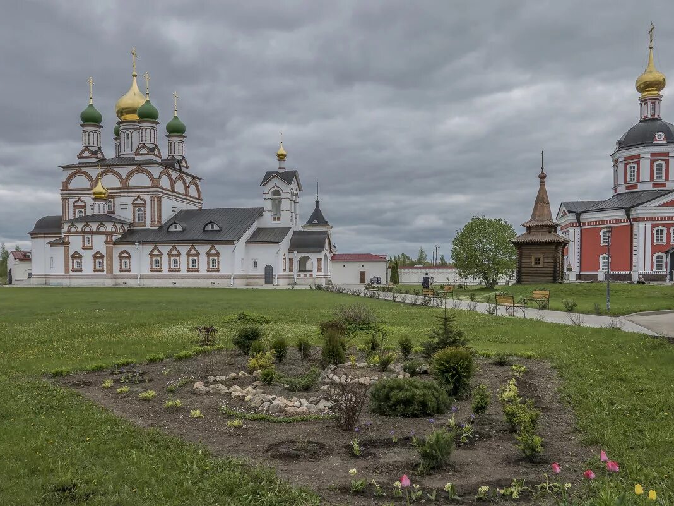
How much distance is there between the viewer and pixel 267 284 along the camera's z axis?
45.2 m

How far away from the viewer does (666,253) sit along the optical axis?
38825mm

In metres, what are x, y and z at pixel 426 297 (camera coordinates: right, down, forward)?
(4.16, 2.07, 24.11)

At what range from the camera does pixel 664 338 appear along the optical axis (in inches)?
456

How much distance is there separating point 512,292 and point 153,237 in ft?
104

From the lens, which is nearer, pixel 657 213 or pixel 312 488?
pixel 312 488

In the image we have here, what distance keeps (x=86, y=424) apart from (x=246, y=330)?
4.50 m

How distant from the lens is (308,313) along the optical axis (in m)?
18.4

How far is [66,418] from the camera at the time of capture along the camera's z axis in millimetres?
5944

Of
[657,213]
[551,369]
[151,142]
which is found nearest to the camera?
[551,369]

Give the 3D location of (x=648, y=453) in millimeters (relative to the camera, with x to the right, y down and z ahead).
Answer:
(2937, 1889, 4932)

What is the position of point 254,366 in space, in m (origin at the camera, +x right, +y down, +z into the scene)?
(-1.38, 1.90, 8.55)

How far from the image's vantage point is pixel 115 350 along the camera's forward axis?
35.1 feet

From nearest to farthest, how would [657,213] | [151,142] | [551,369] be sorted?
[551,369]
[657,213]
[151,142]

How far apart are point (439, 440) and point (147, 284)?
45.4 metres

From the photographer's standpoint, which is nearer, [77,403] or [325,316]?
[77,403]

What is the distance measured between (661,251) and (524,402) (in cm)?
3903

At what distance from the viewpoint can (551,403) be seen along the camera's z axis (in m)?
6.73

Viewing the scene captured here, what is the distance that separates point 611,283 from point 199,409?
30.6 meters

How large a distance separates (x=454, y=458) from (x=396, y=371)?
151 inches

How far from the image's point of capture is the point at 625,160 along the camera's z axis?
143ft

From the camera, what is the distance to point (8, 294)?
3245 cm

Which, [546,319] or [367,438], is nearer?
[367,438]
